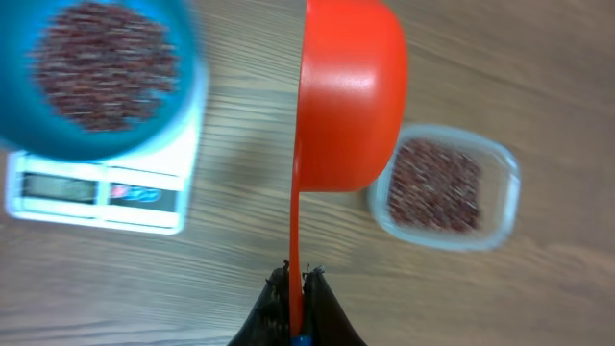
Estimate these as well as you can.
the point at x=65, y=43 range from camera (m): 0.263
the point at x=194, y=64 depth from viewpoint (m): 0.282
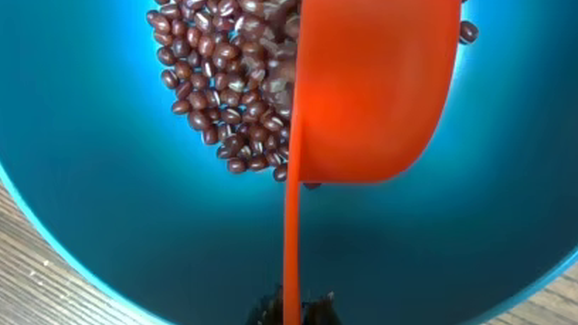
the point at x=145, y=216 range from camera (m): 0.140
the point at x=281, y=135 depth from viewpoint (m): 0.160
